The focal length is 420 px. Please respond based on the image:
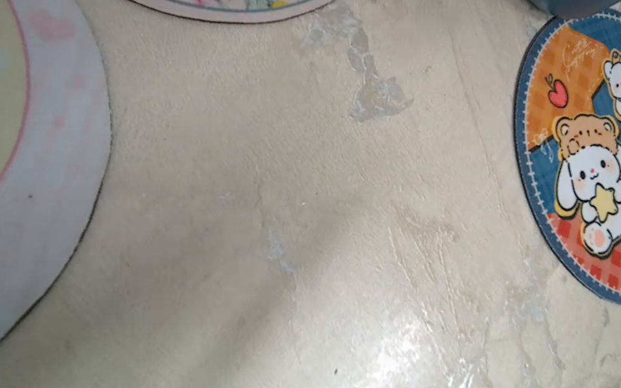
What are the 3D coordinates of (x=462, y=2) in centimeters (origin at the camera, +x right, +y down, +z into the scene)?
(8.2, -9.7, 21.3)

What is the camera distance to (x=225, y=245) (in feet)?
0.558

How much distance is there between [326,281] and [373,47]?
0.341 ft

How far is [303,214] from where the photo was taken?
0.178 m

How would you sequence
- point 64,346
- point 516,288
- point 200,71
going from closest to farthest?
point 64,346 < point 200,71 < point 516,288

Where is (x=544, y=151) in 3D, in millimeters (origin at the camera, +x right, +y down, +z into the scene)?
(129, -23, 212)

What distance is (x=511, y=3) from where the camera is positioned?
0.223 m

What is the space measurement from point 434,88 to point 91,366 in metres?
0.173

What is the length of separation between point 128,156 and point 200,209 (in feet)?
0.098

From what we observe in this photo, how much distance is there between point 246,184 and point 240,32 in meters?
0.060

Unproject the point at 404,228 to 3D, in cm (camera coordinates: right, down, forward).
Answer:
(4.3, 1.5, 18.8)

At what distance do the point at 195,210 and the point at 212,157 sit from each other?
0.020 m

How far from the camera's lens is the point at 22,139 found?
160mm

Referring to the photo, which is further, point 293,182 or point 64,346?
point 293,182

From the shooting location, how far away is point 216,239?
170mm

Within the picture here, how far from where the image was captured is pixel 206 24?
18.1 centimetres

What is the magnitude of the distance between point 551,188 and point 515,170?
0.081 ft

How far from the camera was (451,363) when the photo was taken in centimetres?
18.4

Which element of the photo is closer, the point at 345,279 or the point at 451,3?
the point at 345,279

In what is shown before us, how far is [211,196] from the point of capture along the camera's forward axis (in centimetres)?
17.1

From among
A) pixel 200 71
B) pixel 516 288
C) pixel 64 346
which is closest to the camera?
pixel 64 346

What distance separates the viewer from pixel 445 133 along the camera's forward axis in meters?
0.200
